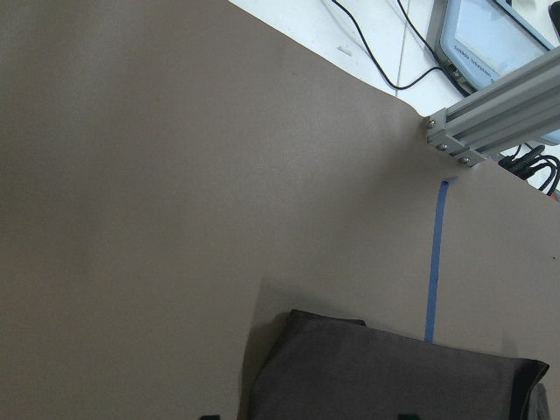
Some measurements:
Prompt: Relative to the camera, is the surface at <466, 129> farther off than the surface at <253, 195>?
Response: Yes

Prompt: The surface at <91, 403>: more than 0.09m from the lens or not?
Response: Yes

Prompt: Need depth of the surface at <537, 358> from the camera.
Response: Around 0.417m.

